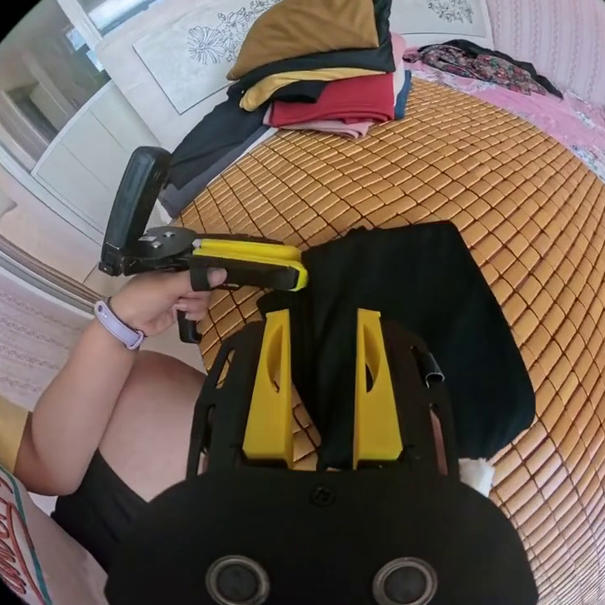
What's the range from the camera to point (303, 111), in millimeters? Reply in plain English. Point (303, 111) appears at a camera distance of 389 mm.
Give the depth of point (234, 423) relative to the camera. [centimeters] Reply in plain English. The range from the camera to point (234, 423) is 6.6 cm.
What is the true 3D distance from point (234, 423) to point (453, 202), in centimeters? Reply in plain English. A string stretched from point (234, 423) to point (453, 202) would measure 37.3 cm.
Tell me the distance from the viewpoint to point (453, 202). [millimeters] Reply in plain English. Seen from the camera, point (453, 202) lies at a depth of 282 mm.
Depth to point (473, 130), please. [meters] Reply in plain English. The range from the camera to point (473, 130) is 0.330 m.
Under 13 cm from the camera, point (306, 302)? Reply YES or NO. NO
